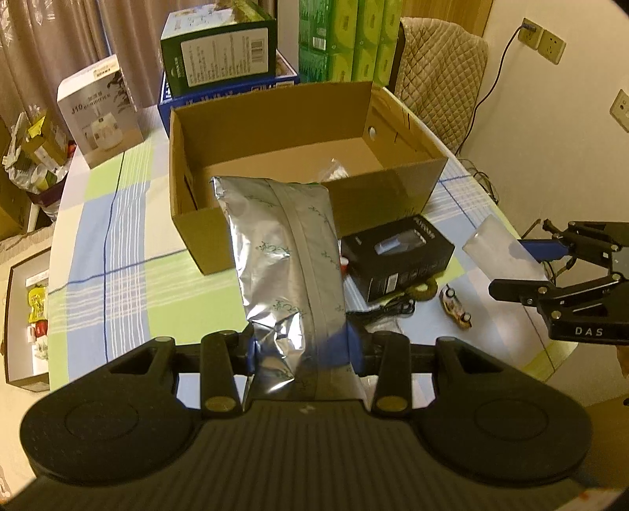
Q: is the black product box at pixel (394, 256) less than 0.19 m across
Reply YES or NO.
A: YES
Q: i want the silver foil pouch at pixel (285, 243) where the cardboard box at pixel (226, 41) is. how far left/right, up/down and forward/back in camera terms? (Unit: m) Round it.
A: left by 0.13 / up by 0.35 / forward by 0.25
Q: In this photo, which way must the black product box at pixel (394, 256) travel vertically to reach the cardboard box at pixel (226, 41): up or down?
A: up
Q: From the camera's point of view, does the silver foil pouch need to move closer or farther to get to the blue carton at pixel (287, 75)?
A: farther
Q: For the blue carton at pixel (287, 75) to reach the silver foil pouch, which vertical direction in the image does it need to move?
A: down
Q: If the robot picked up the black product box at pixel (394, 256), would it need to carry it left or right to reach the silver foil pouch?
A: left
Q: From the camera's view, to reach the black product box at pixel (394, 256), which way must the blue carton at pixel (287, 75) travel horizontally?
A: right
